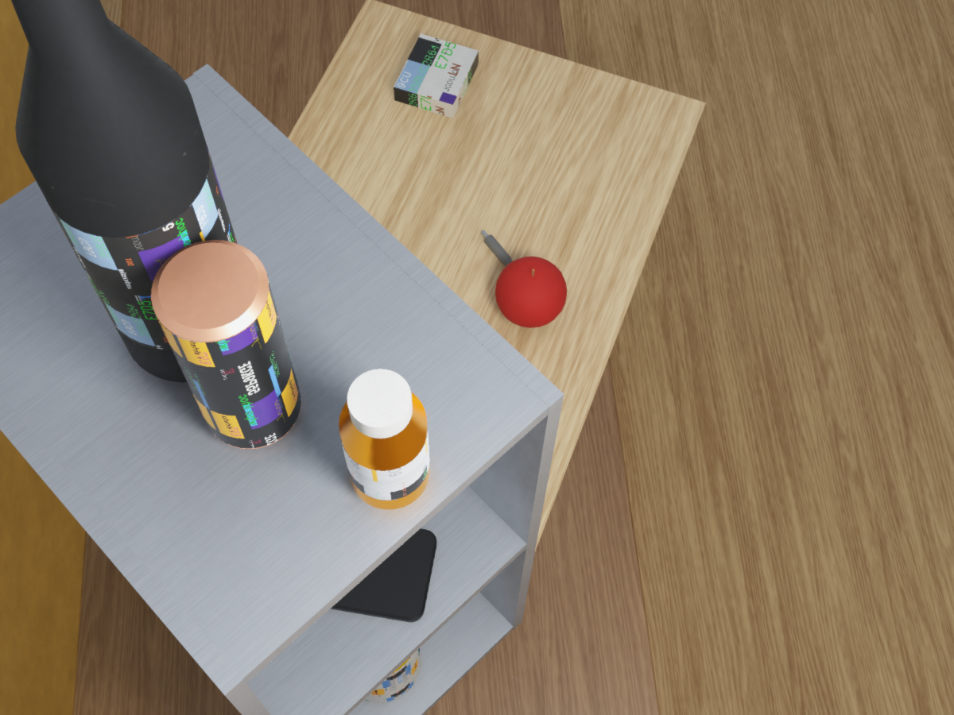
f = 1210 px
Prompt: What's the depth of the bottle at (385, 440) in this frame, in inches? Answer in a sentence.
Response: That's 22.4 inches.

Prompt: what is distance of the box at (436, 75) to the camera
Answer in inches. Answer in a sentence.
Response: I'd say 54.0 inches.

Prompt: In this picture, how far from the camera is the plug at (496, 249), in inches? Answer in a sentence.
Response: Its depth is about 50.6 inches.

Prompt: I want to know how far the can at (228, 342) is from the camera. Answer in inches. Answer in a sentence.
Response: It's about 21.2 inches away.

